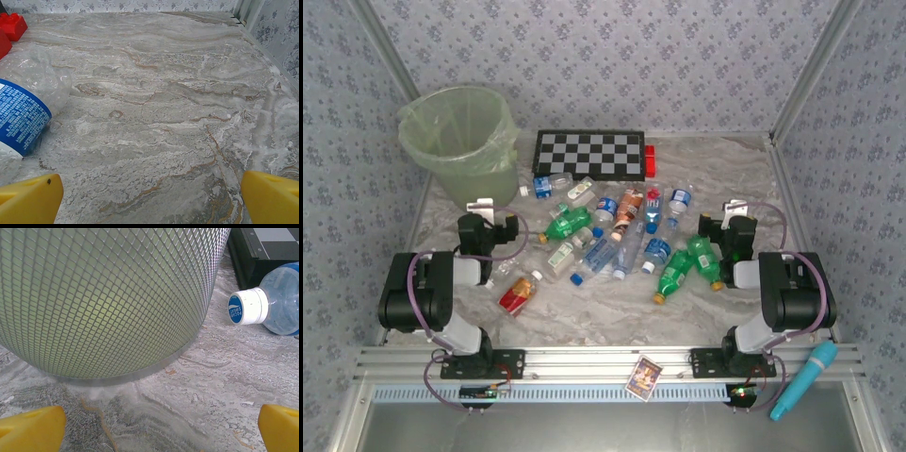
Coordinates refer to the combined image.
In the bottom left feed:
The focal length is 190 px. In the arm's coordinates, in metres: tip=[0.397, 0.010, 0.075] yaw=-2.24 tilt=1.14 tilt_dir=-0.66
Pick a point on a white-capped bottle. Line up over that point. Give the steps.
White-capped bottle: at (281, 299)
Going straight down, the gripper lands at: (162, 444)
Gap right in the image ≈ 0.096 m
Gap up in the image ≈ 0.093 m
Image right, in the arm's axes = (cos(yaw), sin(yaw)) = (cos(-2.24), sin(-2.24)) = (-0.620, -0.784)
Image up, in the arm's axes = (-sin(yaw), cos(yaw)) = (0.784, -0.620)
Move = gap right * image right + gap up * image up = 0.096 * (-0.620, -0.784) + 0.093 * (0.784, -0.620) = (0.013, -0.133) m
New position = tip + move = (0.397, 0.010) + (0.013, -0.133) = (0.410, -0.123) m
Distance to move = sqrt(0.013^2 + (-0.133)^2) = 0.134 m
Lined up to begin with (within 0.02 m)? 0.134 >= 0.02, so no
